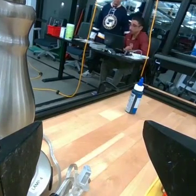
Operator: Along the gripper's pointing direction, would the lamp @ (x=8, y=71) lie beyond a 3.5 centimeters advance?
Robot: yep
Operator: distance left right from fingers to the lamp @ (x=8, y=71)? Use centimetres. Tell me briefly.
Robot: Roughly 7.4 centimeters left for the lamp @ (x=8, y=71).
